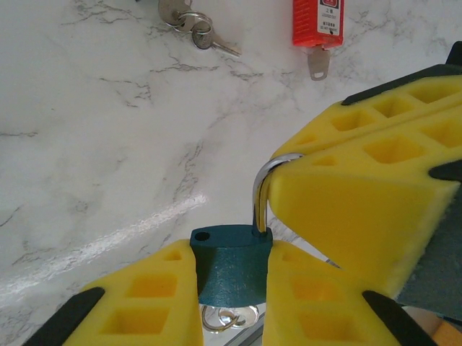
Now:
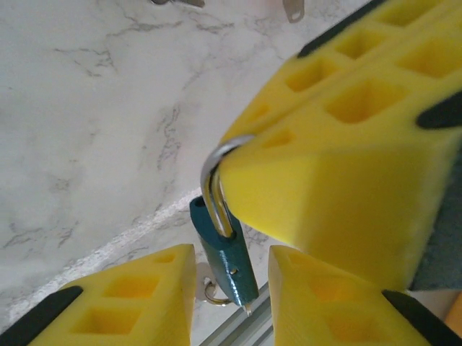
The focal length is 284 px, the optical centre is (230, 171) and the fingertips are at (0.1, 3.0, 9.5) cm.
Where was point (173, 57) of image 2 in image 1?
[205, 97]
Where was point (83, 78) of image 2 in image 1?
[121, 107]
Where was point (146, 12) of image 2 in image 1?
[188, 54]
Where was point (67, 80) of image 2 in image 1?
[106, 108]
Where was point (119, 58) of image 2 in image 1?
[157, 93]
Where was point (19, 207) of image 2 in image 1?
[36, 226]
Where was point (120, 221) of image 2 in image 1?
[129, 248]
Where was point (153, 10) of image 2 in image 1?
[195, 53]
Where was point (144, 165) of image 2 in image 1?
[160, 195]
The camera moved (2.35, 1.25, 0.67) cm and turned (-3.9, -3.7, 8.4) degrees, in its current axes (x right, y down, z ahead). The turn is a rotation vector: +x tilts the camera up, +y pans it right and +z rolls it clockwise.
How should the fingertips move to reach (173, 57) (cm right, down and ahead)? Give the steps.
Same point in image 1: (205, 97)
Lens distortion: small
With the camera's turn undone = (205, 97) rotated by (3.9, 3.7, -8.4) degrees = (211, 80)
Disparity in x = 211 - 173 = 38 px
Pixels from centre = 211 - 230 = -19 px
Depth = (focal length * move right - pixels from centre * move ahead) / disparity = (284 * 2.35 - (-19) * 0.67) / 38 = (667.4 - (-12.73)) / 38 = 680.13 / 38 = 17.9 cm
Right of the camera = (x - centre x) * depth / focal length = (173 - 230) * 17.9 / 284 = -3.6 cm
Down from the camera = (y - centre y) * depth / focal length = (57 - 171) * 17.9 / 284 = -7.2 cm
Offset = (right, down, depth) - fingertips = (-3.6, -7.2, 17.9) - (0.1, 3.0, 9.5) = (-3.7, -10.2, 8.4) cm
Would the fingertips close on that exact spot? no
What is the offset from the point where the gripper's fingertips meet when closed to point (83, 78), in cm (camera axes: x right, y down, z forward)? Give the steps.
Same point in image 1: (121, 107)
Lens distortion: small
With the camera's turn undone = (121, 107) rotated by (3.9, 3.7, -8.4) degrees = (131, 103)
Disparity in x = 131 - 83 = 48 px
Pixels from centre = 131 - 230 = -99 px
Depth = (focal length * move right - pixels from centre * move ahead) / disparity = (284 * 2.35 - (-99) * 0.67) / 48 = (667.4 - (-66.33)) / 48 = 733.73 / 48 = 15.3 cm
Right of the camera = (x - centre x) * depth / focal length = (83 - 230) * 15.3 / 284 = -7.9 cm
Down from the camera = (y - centre y) * depth / focal length = (78 - 171) * 15.3 / 284 = -5.0 cm
Offset = (right, down, depth) - fingertips = (-7.9, -5.0, 15.3) - (0.1, 3.0, 9.5) = (-8.0, -8.0, 5.8) cm
Would the fingertips close on that exact spot? no
